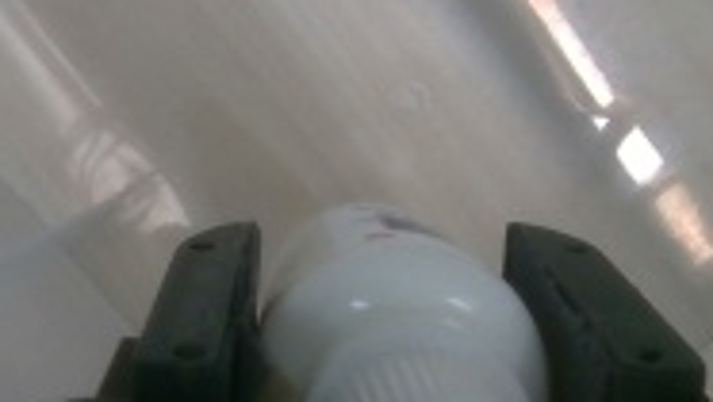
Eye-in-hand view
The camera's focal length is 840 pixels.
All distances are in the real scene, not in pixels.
How far is pixel <695, 281> to pixel <304, 189>?
The segment joining pixel <695, 281> and pixel <304, 189> has a length of 3.1 inches.
How far is pixel <316, 327> to pixel <599, 285>?
The segment joining pixel <316, 327> and pixel <599, 285> has a length of 1.2 inches.
How far is pixel <389, 89> to pixel <235, 204>?
The segment joining pixel <389, 89> and pixel <235, 204> has a length of 1.4 inches.
If I'm looking through this camera, how far away is pixel <235, 204>?
The distance from the camera to pixel <235, 204> comes out to 6.2 inches.
